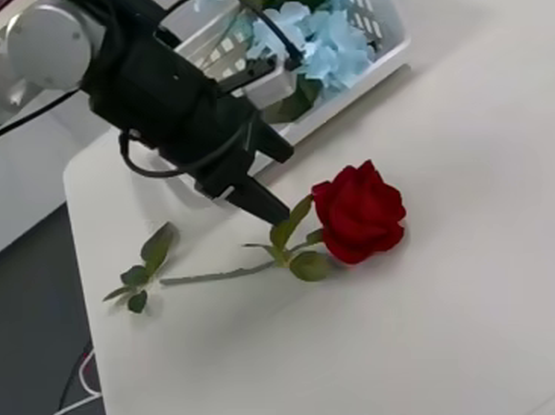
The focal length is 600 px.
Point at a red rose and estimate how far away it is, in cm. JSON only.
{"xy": [355, 214], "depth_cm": 56.6}
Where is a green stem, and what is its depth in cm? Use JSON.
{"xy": [241, 271], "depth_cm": 67.0}
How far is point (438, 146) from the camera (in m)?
0.636
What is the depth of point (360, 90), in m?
0.738
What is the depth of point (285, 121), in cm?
80.6
